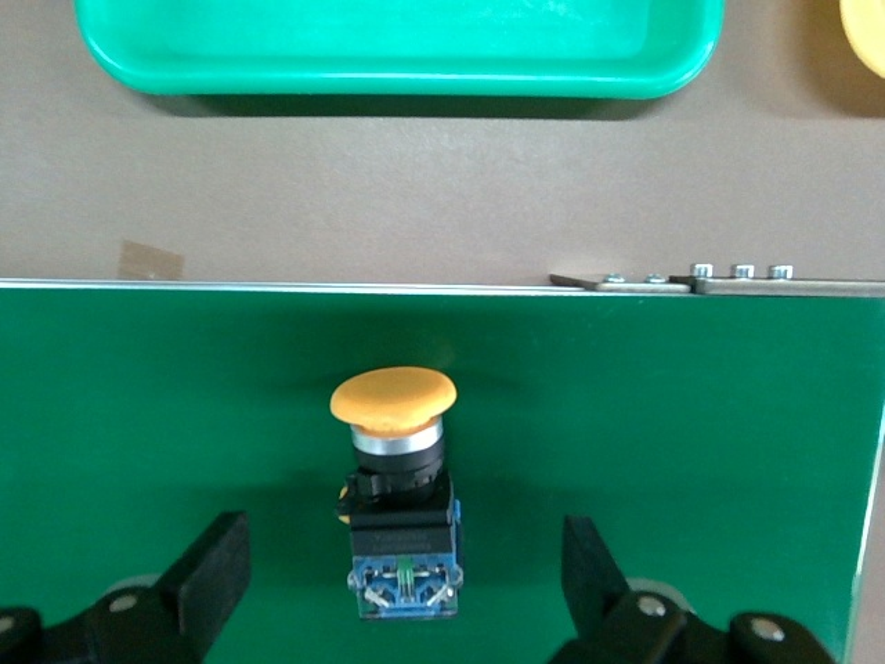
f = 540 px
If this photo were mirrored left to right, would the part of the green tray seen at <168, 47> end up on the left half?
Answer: no
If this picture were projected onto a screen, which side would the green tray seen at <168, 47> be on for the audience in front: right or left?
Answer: left
